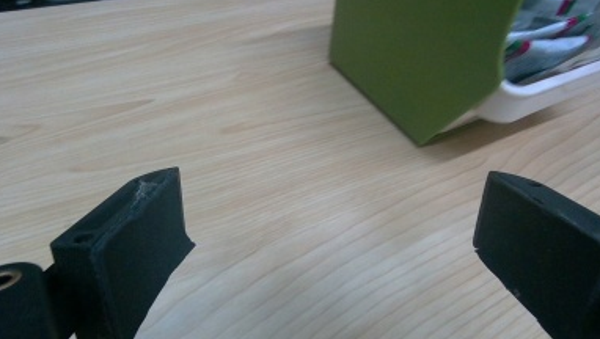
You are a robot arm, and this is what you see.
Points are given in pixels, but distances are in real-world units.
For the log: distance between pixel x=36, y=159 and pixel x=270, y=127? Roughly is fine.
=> 0.14 m
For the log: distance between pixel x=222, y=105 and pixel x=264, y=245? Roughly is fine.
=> 0.12 m
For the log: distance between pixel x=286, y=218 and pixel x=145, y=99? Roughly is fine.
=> 0.15 m
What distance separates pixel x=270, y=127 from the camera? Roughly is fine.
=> 0.23 m
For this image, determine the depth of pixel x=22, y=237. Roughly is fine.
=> 0.17 m
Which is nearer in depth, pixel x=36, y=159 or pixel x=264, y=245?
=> Pixel x=264, y=245
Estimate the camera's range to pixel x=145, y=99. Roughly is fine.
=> 0.25 m
